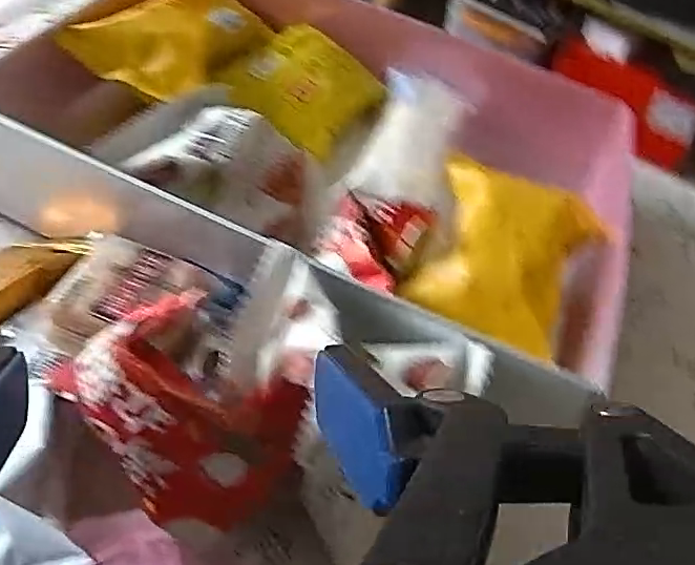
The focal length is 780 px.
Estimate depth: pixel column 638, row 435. Close to 9.1 cm.
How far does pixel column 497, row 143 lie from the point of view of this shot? Maybe 39.4 cm.
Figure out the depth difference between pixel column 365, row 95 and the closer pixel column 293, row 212 About 8.4 cm further away.
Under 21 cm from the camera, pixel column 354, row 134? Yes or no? no
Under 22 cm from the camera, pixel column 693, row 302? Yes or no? no
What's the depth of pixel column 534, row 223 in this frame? About 28.3 cm from the camera.
